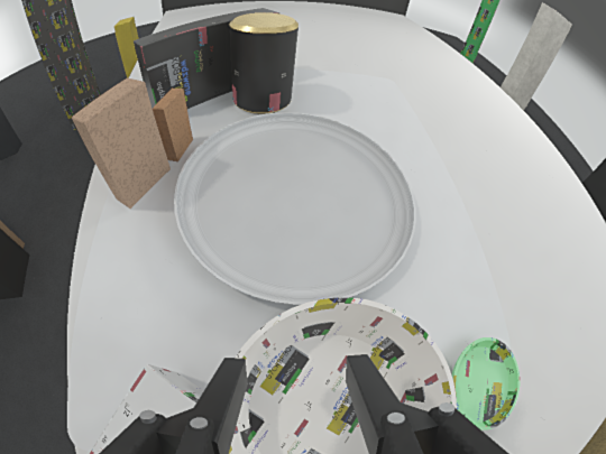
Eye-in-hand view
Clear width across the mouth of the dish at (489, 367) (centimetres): 7.2 centimetres
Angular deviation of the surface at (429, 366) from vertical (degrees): 14 deg
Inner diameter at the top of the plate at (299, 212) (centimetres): 21.0 centimetres
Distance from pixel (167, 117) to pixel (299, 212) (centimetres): 14.6 centimetres
